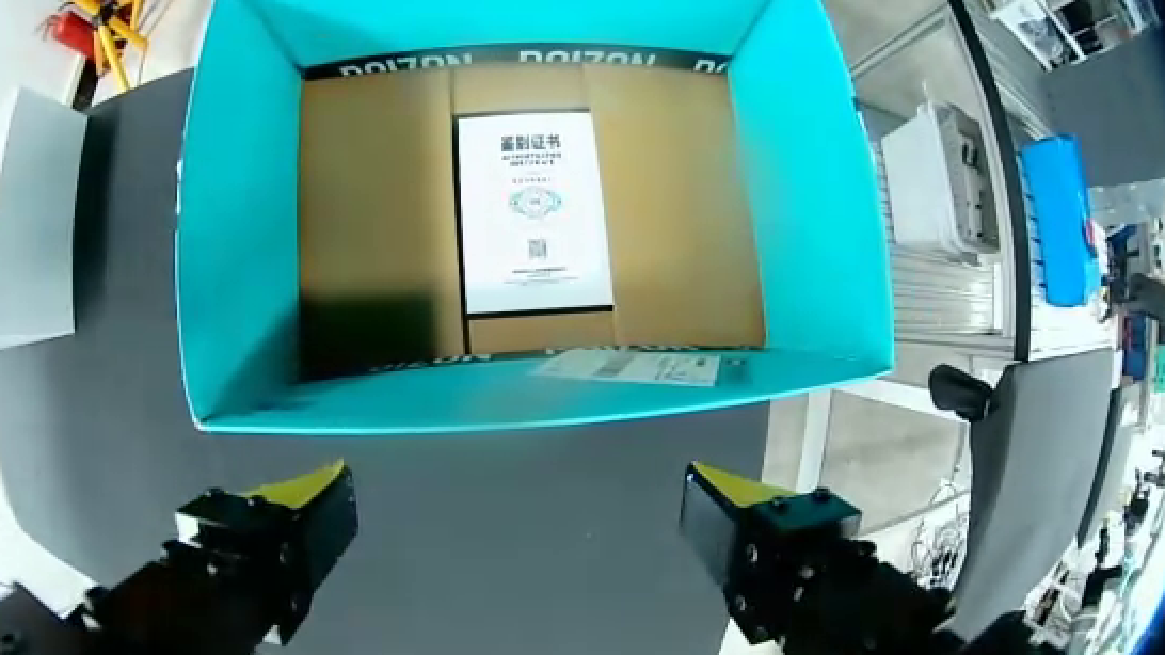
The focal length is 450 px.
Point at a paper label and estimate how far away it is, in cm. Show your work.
Pixel: (534, 240)
Opposite edges: (461, 216), (601, 208)
Span in the image = sqrt((601 - 461)^2 + (216 - 208)^2) = 140 px
True span: about 11.1 cm
Depth = focal length * true span / span in the image = 450 * 11.1 / 140 = 35.7 cm
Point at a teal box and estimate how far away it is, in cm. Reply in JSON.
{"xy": [308, 20], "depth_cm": 25.2}
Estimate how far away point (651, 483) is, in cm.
35.2
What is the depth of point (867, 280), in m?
0.208
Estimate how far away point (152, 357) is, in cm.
34.3
